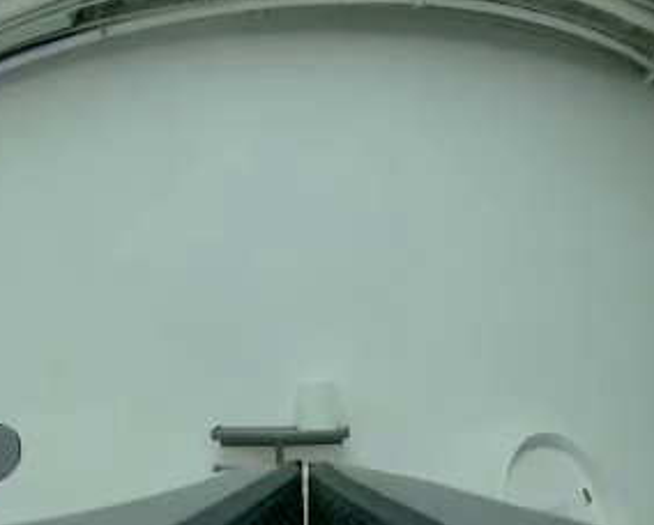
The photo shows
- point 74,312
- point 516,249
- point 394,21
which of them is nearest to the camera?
point 74,312

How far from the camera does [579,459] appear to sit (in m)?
0.748

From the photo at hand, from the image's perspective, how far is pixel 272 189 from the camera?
98.0 cm

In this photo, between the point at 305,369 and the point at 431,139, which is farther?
the point at 431,139

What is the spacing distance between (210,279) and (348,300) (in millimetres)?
360

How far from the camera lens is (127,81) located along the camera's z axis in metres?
1.128

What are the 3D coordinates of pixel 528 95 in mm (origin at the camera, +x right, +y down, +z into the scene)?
(824, -685, 1261)

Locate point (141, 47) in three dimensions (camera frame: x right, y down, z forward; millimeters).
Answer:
(-750, -909, 1210)

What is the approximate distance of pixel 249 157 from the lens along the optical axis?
40.13 inches

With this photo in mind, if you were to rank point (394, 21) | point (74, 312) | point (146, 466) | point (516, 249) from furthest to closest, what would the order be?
point (394, 21) → point (516, 249) → point (74, 312) → point (146, 466)

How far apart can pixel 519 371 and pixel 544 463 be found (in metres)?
0.253

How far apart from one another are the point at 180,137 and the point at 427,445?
1138 mm

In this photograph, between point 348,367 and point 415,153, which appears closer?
point 348,367

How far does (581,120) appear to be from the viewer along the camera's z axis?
1248 millimetres

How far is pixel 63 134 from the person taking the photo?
1.025 metres

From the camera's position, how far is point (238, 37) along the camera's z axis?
1249 millimetres

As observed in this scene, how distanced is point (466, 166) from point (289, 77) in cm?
68.8

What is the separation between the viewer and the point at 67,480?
0.643m

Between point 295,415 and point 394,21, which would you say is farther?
point 394,21

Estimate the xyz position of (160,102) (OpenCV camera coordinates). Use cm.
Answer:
(-57.8, -57.3, 109.1)

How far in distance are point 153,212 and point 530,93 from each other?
4.883 ft

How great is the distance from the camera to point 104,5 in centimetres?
129.4

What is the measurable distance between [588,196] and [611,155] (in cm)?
32.0
